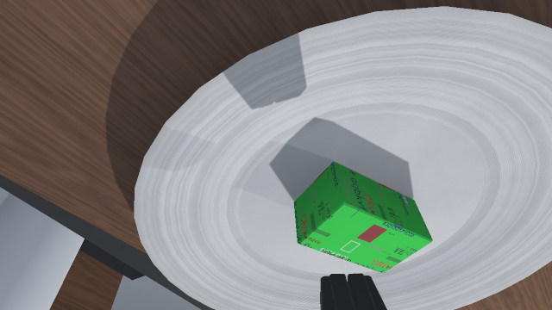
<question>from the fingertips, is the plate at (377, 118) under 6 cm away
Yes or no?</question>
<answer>No.</answer>
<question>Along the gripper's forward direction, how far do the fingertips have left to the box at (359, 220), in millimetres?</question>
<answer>Approximately 33 mm.</answer>
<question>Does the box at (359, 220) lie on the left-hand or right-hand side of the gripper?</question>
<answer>Right.</answer>
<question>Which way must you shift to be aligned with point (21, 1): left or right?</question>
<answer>Left.</answer>
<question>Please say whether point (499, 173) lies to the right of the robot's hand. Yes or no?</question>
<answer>Yes.</answer>
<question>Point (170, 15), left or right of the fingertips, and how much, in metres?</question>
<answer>0.074 m to the left.</answer>
